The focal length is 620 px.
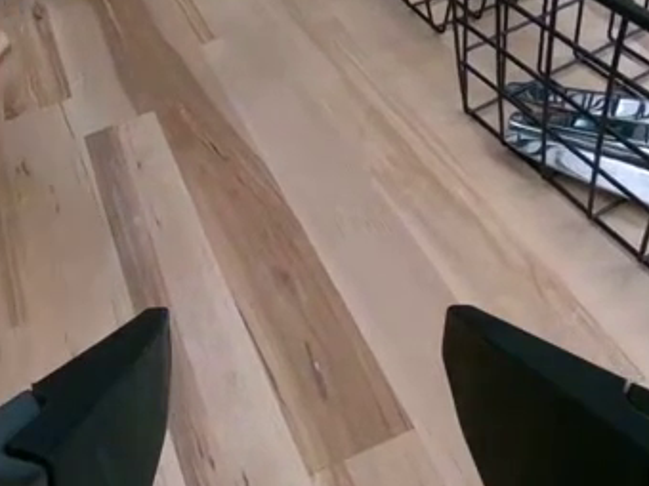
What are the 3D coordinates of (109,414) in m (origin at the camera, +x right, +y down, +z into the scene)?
(-0.025, 0.020, 0.071)

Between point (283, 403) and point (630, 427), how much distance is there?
19.1cm

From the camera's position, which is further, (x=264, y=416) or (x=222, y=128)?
(x=222, y=128)

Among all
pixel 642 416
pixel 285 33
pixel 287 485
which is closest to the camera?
pixel 642 416

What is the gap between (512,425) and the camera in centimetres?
8.7

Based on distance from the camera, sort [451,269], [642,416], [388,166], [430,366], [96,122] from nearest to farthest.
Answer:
[642,416], [430,366], [451,269], [388,166], [96,122]

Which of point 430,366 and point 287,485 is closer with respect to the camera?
point 287,485

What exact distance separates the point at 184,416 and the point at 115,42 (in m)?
0.271

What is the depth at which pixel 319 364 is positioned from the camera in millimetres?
257

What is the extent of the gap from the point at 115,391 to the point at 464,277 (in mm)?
222

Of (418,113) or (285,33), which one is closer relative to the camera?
(418,113)

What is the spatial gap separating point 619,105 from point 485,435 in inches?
11.11

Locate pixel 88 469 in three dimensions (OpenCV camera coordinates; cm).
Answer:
(-2.5, 2.4, 6.5)

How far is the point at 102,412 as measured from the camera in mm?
68

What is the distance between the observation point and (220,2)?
1.383ft

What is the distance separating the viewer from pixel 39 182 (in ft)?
1.077

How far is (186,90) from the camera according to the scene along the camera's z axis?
0.367 m

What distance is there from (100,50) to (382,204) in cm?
22.9

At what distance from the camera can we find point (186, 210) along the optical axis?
1.016 feet

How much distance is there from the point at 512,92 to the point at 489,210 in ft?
0.265

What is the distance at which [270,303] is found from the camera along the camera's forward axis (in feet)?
0.902

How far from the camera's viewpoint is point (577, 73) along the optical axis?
353 millimetres

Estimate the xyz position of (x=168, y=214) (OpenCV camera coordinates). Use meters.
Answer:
(-0.079, -0.015, 0.310)
